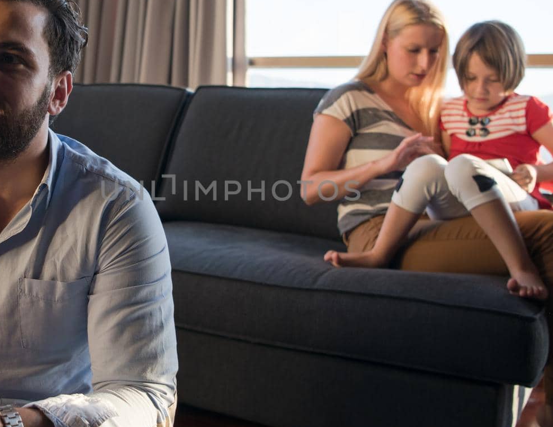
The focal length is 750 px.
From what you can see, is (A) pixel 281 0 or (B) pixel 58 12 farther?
(A) pixel 281 0

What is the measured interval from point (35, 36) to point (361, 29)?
2510mm

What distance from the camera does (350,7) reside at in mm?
3387

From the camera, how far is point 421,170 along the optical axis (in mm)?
1782

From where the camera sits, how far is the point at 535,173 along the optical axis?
6.65 feet

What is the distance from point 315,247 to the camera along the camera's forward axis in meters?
2.11

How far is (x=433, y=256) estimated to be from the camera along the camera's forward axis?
5.92 ft

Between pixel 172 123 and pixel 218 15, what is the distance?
3.55 ft

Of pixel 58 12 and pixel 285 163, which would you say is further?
pixel 285 163

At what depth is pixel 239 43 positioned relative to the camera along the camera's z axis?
11.6 ft

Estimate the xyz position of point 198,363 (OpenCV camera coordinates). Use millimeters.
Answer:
(-191, 365, 1842)

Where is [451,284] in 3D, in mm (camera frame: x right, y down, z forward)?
(362, 147, 1601)

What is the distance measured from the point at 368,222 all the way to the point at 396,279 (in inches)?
13.3

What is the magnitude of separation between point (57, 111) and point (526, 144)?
1392mm

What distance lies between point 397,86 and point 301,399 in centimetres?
92

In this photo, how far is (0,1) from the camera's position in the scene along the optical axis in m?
1.01

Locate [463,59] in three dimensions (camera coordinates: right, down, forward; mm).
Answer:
(521, -429, 2127)

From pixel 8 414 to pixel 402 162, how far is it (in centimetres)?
132

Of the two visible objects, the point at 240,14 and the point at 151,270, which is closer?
the point at 151,270

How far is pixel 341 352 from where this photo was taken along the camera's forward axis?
1.65m

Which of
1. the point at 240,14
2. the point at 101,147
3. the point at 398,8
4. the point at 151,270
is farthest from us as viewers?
the point at 240,14

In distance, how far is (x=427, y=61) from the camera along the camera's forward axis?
80.0 inches

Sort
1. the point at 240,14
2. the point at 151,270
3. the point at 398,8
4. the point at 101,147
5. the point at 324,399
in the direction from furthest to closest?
the point at 240,14, the point at 101,147, the point at 398,8, the point at 324,399, the point at 151,270
